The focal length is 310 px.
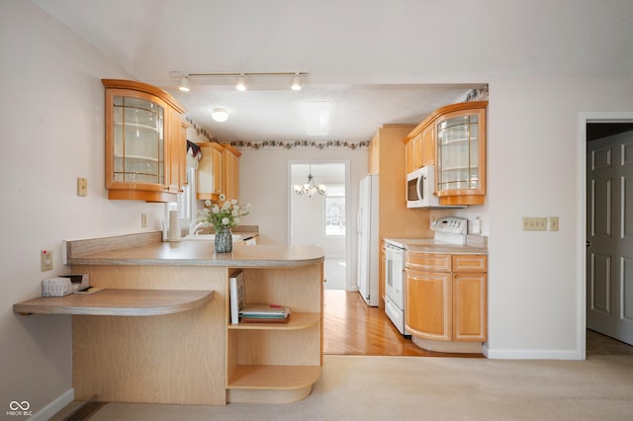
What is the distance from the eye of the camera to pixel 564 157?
2.58 m

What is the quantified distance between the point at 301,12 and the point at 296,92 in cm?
94

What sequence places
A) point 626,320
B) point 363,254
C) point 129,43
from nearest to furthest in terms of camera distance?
point 129,43
point 626,320
point 363,254

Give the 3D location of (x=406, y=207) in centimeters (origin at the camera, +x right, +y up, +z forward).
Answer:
(121, 5, 414)

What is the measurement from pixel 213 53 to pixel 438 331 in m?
2.99

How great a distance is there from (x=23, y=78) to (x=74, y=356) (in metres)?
1.67

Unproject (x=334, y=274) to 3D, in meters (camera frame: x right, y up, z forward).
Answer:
(0.38, -1.32, 6.38)

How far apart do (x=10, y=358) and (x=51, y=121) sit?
1.31 meters

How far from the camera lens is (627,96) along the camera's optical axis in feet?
8.37

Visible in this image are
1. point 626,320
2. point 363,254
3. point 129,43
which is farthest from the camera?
point 363,254

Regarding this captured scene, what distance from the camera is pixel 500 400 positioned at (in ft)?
6.57

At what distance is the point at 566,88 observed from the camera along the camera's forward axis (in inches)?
101

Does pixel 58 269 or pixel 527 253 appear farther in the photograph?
pixel 527 253

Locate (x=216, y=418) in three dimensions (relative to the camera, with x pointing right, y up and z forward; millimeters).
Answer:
(-589, -1221, 1803)

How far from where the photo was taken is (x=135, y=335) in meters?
1.96

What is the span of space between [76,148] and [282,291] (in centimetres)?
165

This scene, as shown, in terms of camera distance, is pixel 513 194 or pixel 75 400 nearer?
pixel 75 400

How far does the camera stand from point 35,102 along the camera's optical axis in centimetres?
171

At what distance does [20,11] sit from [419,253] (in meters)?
3.10

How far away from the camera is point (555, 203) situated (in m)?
2.58

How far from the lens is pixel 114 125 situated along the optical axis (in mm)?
2277

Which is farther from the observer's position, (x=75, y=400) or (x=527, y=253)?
(x=527, y=253)

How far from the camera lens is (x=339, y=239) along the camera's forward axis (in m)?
9.07
